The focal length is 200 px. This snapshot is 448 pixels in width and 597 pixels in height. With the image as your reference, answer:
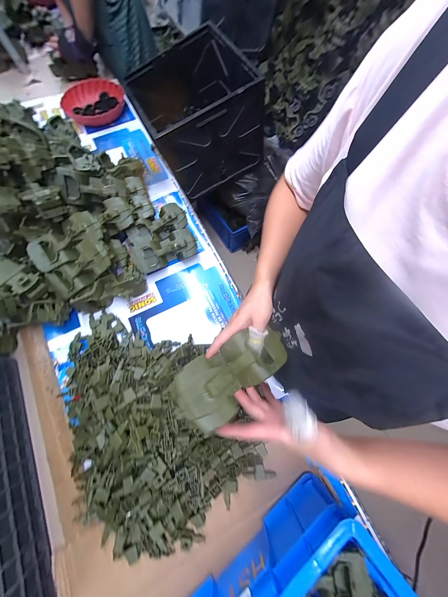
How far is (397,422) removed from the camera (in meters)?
0.16

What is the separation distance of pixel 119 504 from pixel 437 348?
1.760 ft

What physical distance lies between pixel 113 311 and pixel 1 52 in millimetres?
1359

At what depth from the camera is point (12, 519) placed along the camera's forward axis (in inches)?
13.21

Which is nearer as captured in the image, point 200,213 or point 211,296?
point 211,296

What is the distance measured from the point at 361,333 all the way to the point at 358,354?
2.1 centimetres

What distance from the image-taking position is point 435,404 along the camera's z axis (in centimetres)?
13.9

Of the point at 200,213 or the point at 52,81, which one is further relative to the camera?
the point at 200,213

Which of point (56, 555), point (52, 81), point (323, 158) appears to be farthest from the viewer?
point (52, 81)

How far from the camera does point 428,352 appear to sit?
5.40 inches

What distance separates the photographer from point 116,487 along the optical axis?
0.37m

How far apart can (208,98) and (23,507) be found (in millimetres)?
1519

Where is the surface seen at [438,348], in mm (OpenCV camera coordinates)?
(146, 34, 133)

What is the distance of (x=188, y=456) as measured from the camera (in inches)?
15.17

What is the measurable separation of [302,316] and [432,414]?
0.13 meters

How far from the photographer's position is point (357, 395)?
19.2 cm

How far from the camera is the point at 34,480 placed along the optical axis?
1.310ft

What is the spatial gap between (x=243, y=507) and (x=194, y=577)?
5.24 inches

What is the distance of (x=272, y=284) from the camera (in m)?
0.30

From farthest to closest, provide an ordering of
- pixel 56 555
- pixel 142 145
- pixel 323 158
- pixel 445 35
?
pixel 142 145 > pixel 56 555 > pixel 323 158 > pixel 445 35

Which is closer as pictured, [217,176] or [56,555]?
[56,555]

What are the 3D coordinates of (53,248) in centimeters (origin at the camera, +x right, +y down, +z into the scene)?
(-39.5, -11.7, 45.3)

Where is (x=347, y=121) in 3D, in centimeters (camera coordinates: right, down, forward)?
(12.9, -18.5, 20.5)
